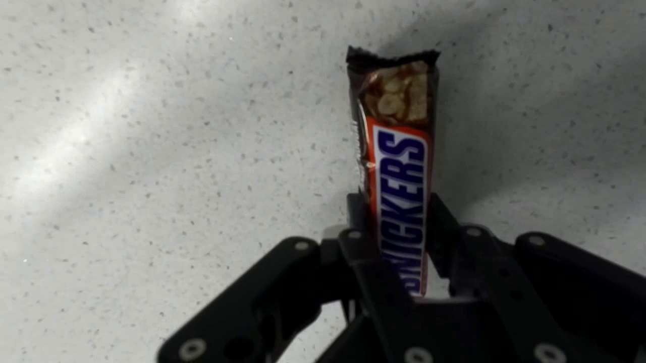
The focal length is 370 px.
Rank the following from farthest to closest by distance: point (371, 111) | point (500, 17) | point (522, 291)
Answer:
point (500, 17)
point (371, 111)
point (522, 291)

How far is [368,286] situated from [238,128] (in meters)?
0.112

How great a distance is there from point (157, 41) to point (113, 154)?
62mm

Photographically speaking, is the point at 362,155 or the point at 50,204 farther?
the point at 50,204

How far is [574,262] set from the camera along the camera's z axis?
0.107 m

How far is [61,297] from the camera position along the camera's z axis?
223mm

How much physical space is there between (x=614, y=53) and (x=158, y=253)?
24.4cm

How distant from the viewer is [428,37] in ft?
0.519

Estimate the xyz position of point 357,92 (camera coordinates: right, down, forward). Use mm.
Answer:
(11, -30, 129)

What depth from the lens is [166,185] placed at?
0.191 meters

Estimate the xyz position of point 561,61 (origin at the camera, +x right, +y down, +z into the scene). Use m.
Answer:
(0.102, -0.051, 0.160)

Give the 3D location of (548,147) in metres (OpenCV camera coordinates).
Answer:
(0.106, -0.014, 0.176)

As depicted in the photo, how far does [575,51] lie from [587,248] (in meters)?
0.105

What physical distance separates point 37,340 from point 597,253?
1.114 ft

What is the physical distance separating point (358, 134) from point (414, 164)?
2.3 cm

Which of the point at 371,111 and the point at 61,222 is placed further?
the point at 61,222

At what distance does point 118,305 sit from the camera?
0.732 feet

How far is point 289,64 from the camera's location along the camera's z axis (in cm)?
16.5

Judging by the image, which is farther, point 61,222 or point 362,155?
point 61,222

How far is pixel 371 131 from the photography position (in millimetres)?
132

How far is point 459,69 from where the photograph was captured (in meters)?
0.163

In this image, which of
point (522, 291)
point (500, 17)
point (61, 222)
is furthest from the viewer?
point (61, 222)

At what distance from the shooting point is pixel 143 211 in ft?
0.647
